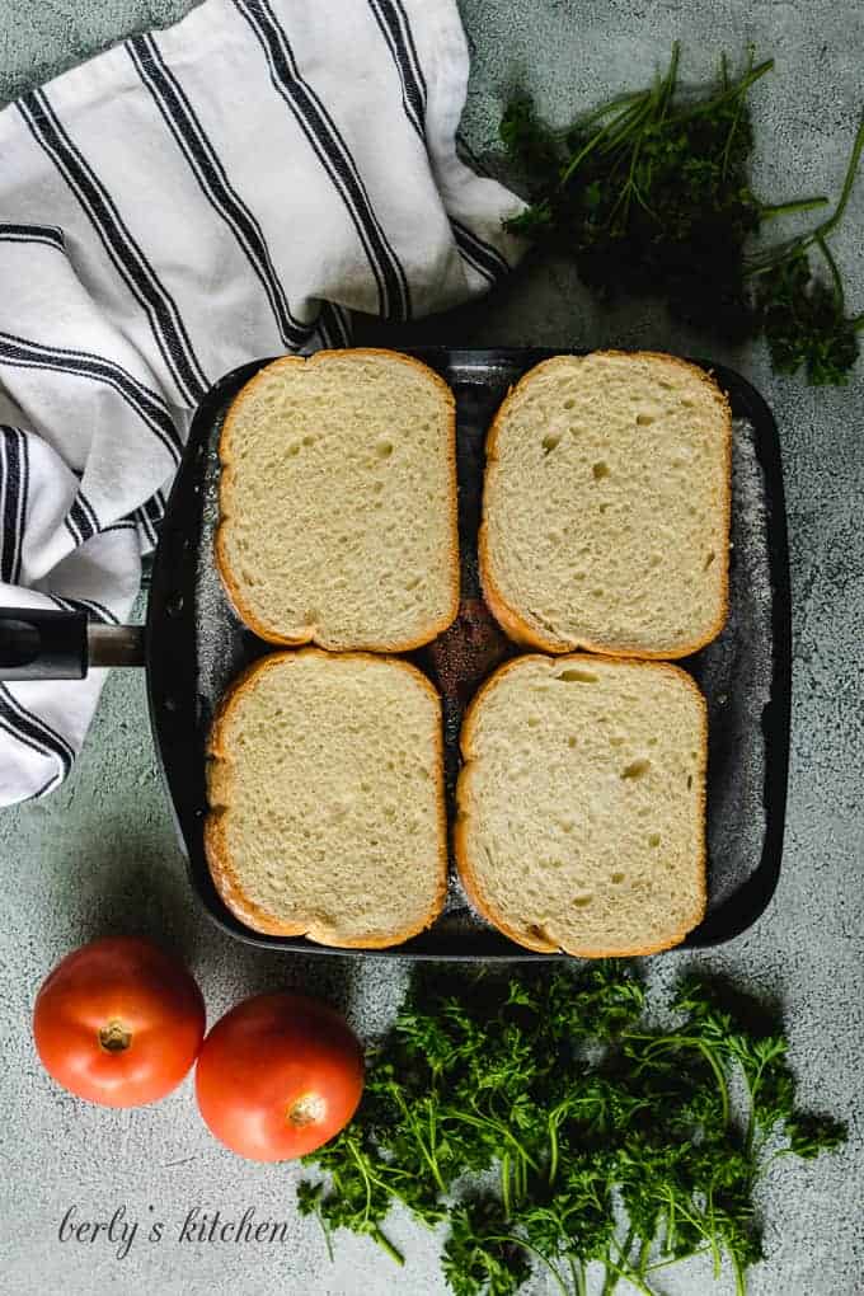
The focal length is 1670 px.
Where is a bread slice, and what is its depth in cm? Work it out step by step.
Location: (609, 507)
Endpoints: (604, 652), (616, 351)
Size in the image = sqrt((616 - 604)^2 + (652 - 351)^2) = 301 px
Physical size: about 12.5 cm
Depth = focal length * physical size / size in the image = 1670 * 12.5 / 301 = 69.4 cm
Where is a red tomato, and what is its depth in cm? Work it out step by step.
Location: (278, 1078)
Endpoints: (215, 1136), (341, 1018)
Size in the image = sqrt((341 - 215)^2 + (1136 - 1018)^2) = 173 px
Physical size: about 7.5 cm
Depth = focal length * physical size / size in the image = 1670 * 7.5 / 173 = 72.4 cm
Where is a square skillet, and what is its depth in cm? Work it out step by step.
Location: (478, 648)
Endpoints: (146, 623), (789, 685)
Size in the image = sqrt((789 - 146)^2 + (685 - 623)^2) = 646 px
Physical size: about 27.2 cm
Depth = focal length * physical size / size in the image = 1670 * 27.2 / 646 = 70.3 cm
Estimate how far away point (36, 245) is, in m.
0.71
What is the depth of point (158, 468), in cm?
72.6
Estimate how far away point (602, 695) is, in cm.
69.5
